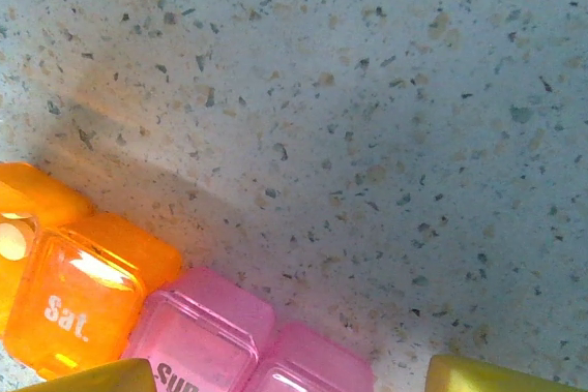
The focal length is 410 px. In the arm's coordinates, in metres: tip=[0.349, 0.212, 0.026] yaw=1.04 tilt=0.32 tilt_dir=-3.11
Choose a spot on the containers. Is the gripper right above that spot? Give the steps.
Containers: at (189, 357)
Where the gripper would land: (288, 375)
Offset right in the picture ≈ -0.022 m
Offset up in the picture ≈ 0.006 m
Picture right, in the arm's axes = (cos(yaw), sin(yaw)) = (cos(1.04), sin(1.04)) = (0.506, 0.862)
Picture up, in the arm's axes = (-sin(yaw), cos(yaw)) = (-0.862, 0.506)
Move = offset right × picture right + offset up × picture up = -0.022 × (0.506, 0.862) + 0.006 × (-0.862, 0.506) = (-0.016, -0.016) m
New position = tip + move = (0.349, 0.212) + (-0.016, -0.016) = (0.333, 0.196) m
Length of the move = √((-0.016)² + (-0.016)²) = 0.023 m
Lined up (within 0.02 m)? 0.023 ≥ 0.02, so no
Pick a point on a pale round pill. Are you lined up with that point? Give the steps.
Pale round pill: at (11, 240)
Where the gripper would land: (288, 375)
Offset right in the picture ≈ -0.073 m
Offset up in the picture ≈ 0.029 m
Picture right, in the arm's axes = (cos(yaw), sin(yaw)) = (cos(1.04), sin(1.04)) = (0.506, 0.862)
Picture up, in the arm's axes = (-sin(yaw), cos(yaw)) = (-0.862, 0.506)
Move = offset right × picture right + offset up × picture up = -0.073 × (0.506, 0.862) + 0.029 × (-0.862, 0.506) = (-0.062, -0.048) m
New position = tip + move = (0.349, 0.212) + (-0.062, -0.048) = (0.287, 0.164) m
Length of the move = √((-0.062)² + (-0.048)²) = 0.078 m
Lined up (within 0.02 m)? 0.078 ≥ 0.02, so no
